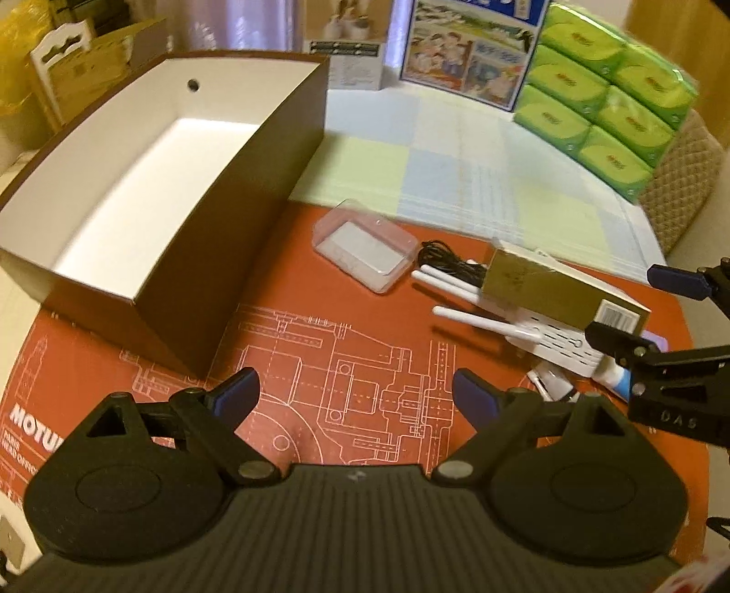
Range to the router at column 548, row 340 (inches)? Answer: Around 9.0 inches.
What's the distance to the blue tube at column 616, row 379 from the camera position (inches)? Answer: Around 9.3 inches.
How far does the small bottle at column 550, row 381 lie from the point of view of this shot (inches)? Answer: Around 9.6 inches.
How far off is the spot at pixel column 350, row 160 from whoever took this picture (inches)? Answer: Around 15.6 inches.
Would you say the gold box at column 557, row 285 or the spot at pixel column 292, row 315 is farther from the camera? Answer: The spot at pixel column 292, row 315.
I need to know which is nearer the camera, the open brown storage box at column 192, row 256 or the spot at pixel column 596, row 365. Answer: The open brown storage box at column 192, row 256.
